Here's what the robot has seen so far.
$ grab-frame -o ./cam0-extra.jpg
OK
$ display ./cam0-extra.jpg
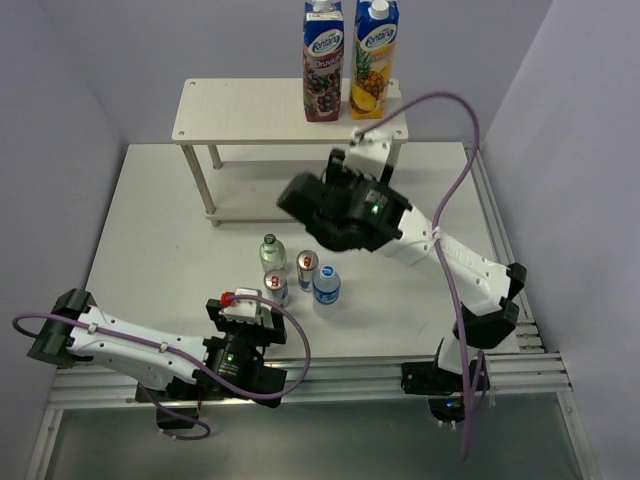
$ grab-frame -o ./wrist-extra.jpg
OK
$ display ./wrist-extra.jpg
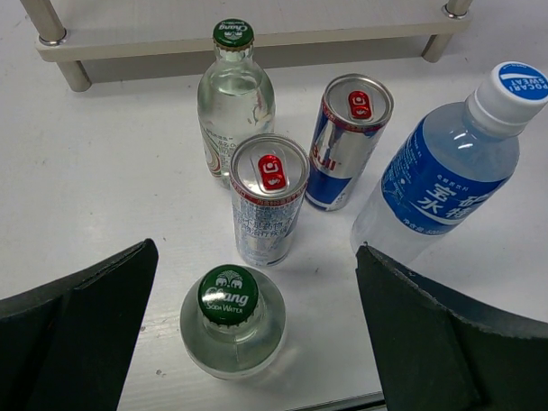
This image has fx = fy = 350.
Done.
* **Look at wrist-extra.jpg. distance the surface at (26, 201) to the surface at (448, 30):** 51.2 centimetres
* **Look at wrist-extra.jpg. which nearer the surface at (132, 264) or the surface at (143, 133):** the surface at (132, 264)
